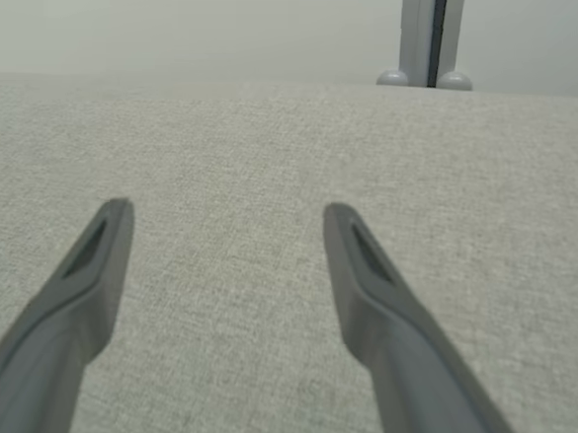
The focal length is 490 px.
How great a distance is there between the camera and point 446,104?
1.008ft

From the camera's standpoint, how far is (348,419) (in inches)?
5.85

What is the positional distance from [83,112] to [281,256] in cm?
21.5

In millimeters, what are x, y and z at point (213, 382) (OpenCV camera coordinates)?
(-25, 54, 158)

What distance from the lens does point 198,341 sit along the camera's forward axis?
0.17 m

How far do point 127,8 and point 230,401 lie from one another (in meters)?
0.66

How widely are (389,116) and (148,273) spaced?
0.17 m

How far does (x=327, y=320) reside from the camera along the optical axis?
17.5cm

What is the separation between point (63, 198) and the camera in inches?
9.51

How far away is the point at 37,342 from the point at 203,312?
113 mm

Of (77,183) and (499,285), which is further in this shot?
(77,183)

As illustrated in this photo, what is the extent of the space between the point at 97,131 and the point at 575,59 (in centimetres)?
50.4

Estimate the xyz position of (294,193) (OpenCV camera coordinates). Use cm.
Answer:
(0.2, -1.1, 23.2)

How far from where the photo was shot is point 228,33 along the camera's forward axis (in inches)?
25.17

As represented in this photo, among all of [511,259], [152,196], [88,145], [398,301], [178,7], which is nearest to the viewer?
[398,301]

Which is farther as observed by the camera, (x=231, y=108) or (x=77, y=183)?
(x=231, y=108)

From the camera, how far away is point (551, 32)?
52.7 cm

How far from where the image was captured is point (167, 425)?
0.15m

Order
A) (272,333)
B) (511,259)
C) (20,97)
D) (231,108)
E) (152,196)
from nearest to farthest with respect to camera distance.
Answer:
1. (272,333)
2. (511,259)
3. (152,196)
4. (231,108)
5. (20,97)

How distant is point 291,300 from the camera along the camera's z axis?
182 mm

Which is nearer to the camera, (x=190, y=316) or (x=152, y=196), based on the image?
(x=190, y=316)

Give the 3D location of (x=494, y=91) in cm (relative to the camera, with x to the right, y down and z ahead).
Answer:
(24.0, -14.9, 58.9)

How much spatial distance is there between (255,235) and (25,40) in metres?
0.77
